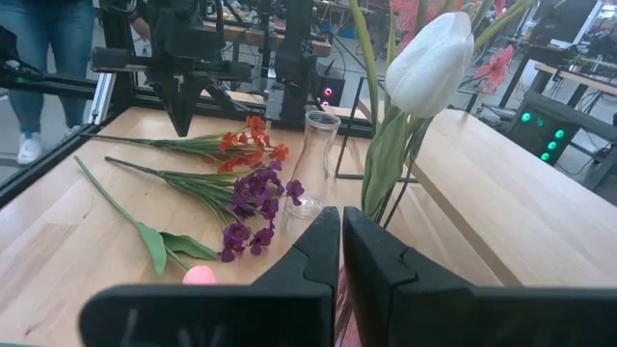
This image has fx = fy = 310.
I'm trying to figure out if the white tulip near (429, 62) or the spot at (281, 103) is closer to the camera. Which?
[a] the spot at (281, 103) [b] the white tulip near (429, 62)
[b]
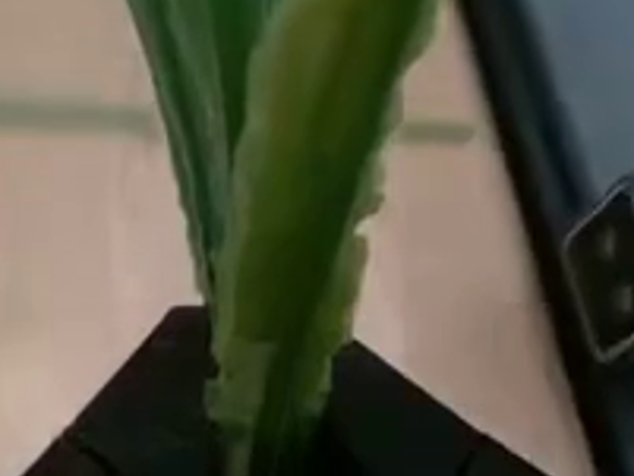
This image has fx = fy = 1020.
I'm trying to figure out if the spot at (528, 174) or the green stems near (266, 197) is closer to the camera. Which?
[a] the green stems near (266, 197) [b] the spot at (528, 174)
[a]
